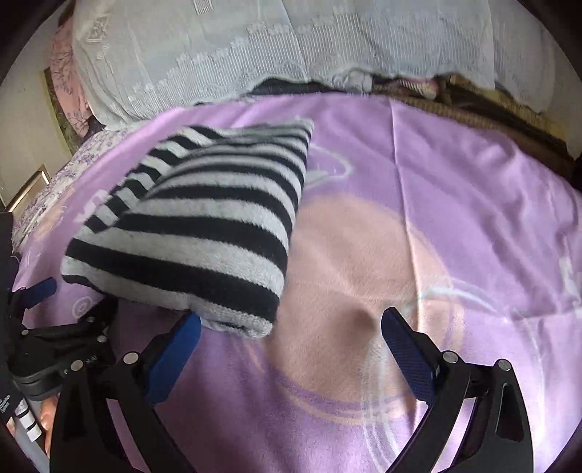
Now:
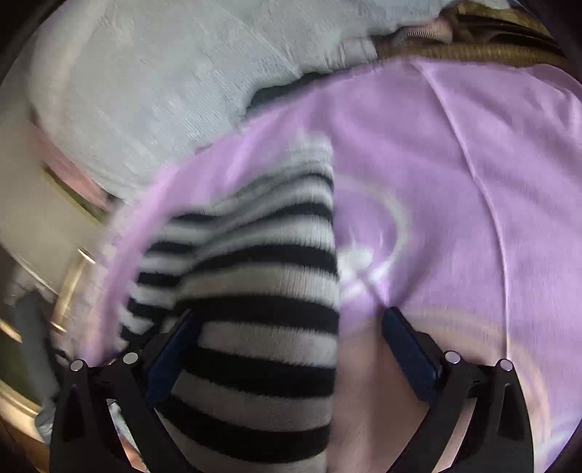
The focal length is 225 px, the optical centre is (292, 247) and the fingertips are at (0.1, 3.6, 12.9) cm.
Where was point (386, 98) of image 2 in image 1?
[362, 114]
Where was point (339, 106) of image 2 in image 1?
[331, 109]
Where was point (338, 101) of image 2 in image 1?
[331, 106]
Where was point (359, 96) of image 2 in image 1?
[346, 108]
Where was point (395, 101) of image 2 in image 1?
[366, 117]
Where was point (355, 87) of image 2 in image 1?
[346, 101]
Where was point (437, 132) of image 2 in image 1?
[383, 138]
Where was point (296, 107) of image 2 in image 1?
[299, 100]
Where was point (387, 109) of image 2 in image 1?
[360, 120]
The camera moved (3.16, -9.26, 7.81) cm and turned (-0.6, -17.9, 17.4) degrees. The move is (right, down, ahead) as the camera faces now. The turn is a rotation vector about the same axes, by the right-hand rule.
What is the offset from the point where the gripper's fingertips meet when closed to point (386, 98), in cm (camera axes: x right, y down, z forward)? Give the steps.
Same point in image 1: (362, 114)
Lens distortion: too large to triangulate
Estimated depth ≈ 15.9 cm
Right of the camera ≈ 8.6 cm
Down from the camera ≈ -13.6 cm
Offset = (right, down, depth) - fingertips = (8.6, -13.6, 15.9) - (0.1, 3.6, 12.9) = (8.5, -17.2, 3.0) cm
Between the fingers? no
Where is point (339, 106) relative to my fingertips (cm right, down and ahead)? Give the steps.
Same point in image 1: (331, 109)
Lens distortion: too large to triangulate
Estimated depth ≈ 19.0 cm
Right of the camera ≈ 4.7 cm
Down from the camera ≈ -14.1 cm
Offset = (right, down, depth) - fingertips = (4.7, -14.1, 19.0) - (0.1, 3.6, 12.9) = (4.6, -17.7, 6.1) cm
Between the fingers? no
